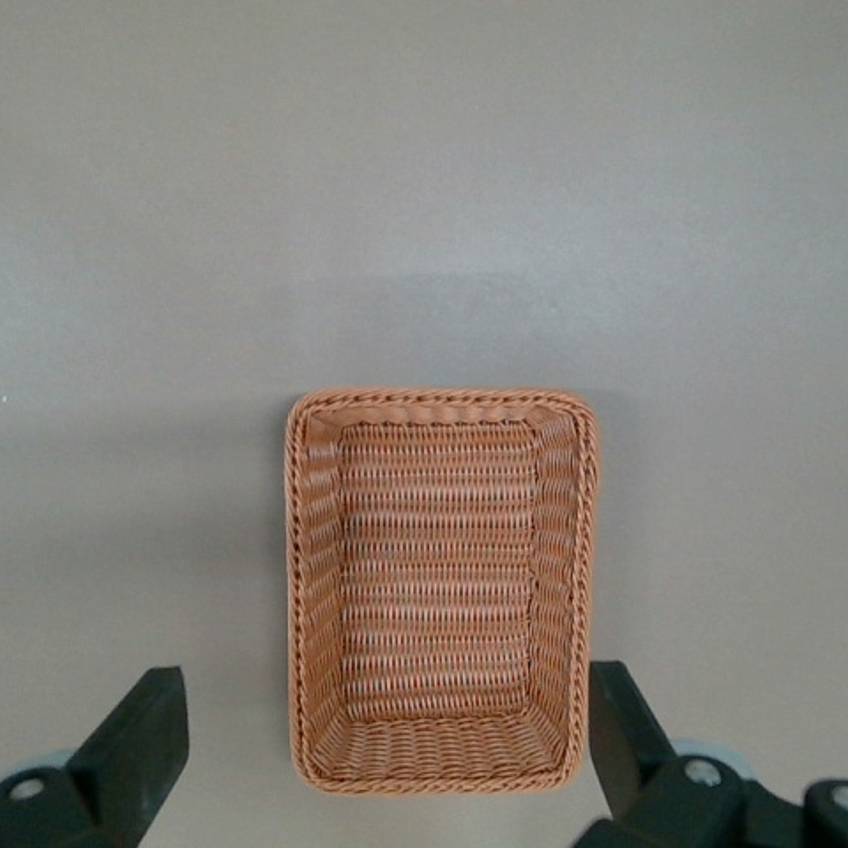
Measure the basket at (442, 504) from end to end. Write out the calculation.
Real size ≈ 32.8 cm
Endpoints: (441, 391), (441, 790)
Size in pixels = 790 - 391 = 399 px
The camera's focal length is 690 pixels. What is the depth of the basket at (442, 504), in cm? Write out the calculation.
Depth = focal length · real size / size in pixels = 690 · 32.8 / 399 = 56.7 cm
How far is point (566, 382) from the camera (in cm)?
58.4
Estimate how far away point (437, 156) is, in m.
0.556
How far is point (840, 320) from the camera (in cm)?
58.0
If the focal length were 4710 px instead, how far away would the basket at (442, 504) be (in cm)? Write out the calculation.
Depth = focal length · real size / size in pixels = 4710 · 32.8 / 399 = 387.2 cm
